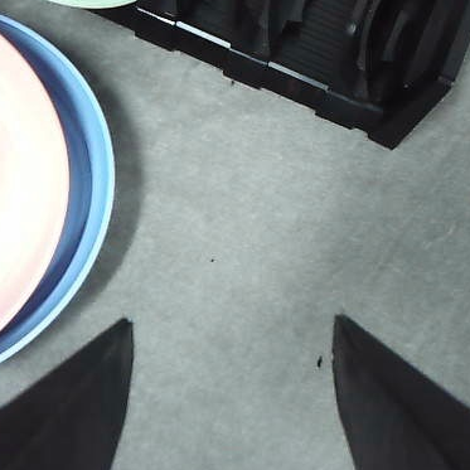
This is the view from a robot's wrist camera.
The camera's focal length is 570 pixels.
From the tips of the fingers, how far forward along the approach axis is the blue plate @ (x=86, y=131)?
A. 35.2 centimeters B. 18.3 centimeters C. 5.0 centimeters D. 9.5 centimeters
B
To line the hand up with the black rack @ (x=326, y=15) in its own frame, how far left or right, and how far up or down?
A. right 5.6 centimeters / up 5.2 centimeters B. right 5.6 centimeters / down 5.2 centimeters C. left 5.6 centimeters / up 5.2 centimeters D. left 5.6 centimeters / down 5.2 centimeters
A
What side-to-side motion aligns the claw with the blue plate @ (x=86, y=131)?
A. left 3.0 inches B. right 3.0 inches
A
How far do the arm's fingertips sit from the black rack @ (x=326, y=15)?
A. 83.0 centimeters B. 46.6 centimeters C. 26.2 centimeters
C
